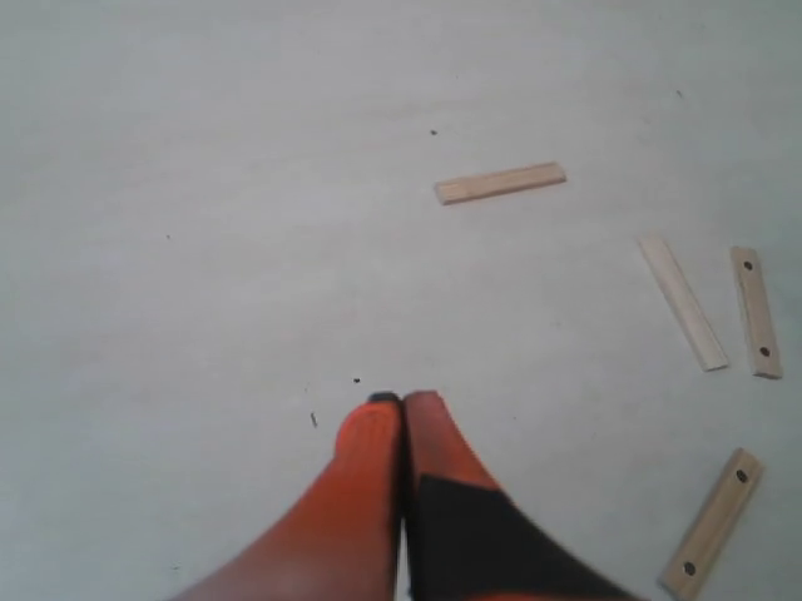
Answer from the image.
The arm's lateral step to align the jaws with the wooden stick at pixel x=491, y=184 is 2.8 in to the right.
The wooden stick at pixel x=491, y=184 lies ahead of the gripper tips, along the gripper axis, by 14.9 in.
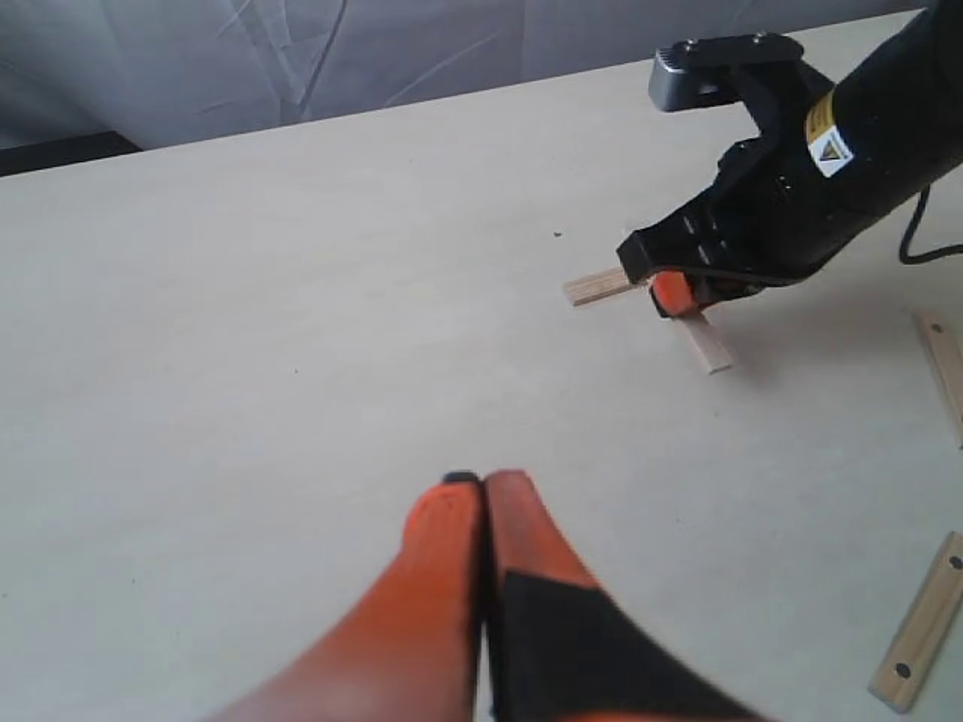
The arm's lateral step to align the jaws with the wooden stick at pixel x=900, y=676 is 8.3 in to the right.
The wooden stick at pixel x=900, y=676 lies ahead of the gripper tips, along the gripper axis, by 7.5 in.
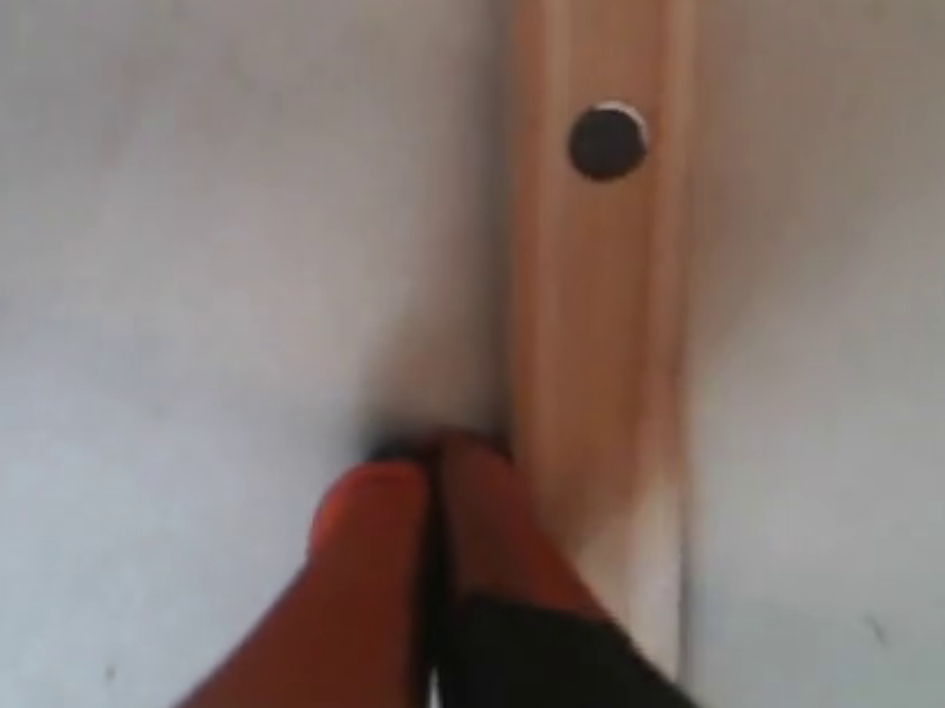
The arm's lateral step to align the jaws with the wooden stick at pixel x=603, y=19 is 0.5 in to the right.
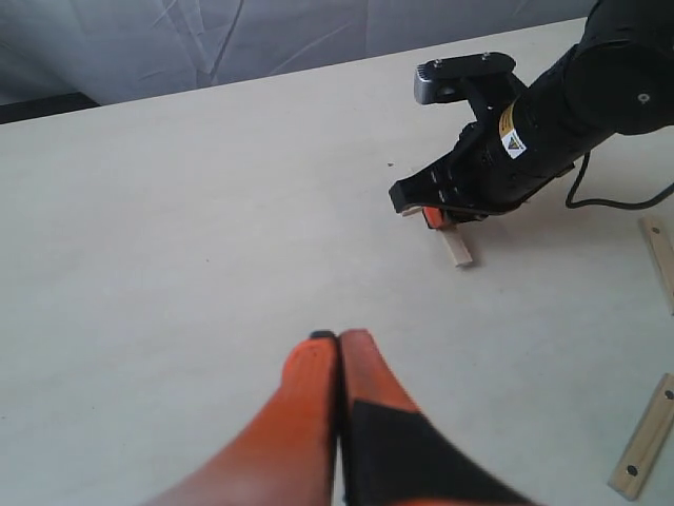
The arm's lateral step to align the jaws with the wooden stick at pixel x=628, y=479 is 8.2 in to the right.
